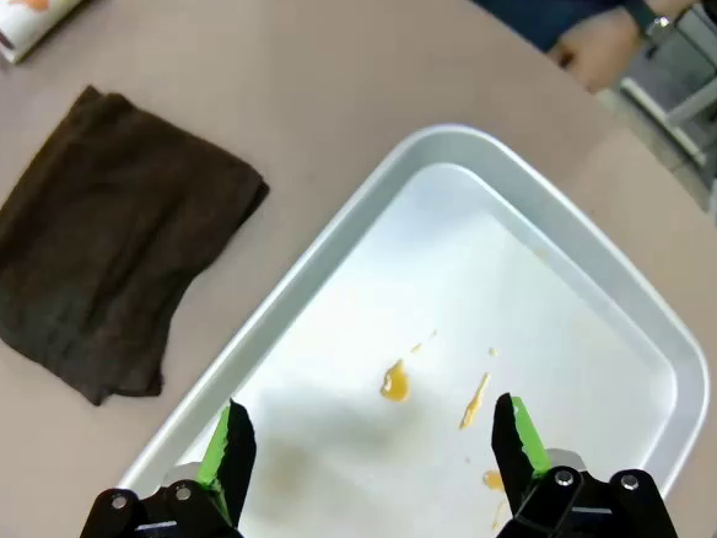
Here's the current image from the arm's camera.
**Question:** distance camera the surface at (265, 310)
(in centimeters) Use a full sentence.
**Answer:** The distance from the camera to the surface at (265, 310) is 22.0 centimeters.

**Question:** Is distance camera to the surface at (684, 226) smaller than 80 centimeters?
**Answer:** yes

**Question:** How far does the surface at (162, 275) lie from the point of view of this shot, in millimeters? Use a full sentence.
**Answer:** The camera is separated from the surface at (162, 275) by 232 millimeters.

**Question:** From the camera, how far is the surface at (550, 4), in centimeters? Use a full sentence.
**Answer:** From the lens, the surface at (550, 4) is about 37.2 centimeters away.

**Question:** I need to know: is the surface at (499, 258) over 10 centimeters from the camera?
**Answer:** yes

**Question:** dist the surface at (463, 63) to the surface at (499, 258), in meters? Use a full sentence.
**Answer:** The surface at (499, 258) lies at a distance from the surface at (463, 63) of about 0.149 meters.

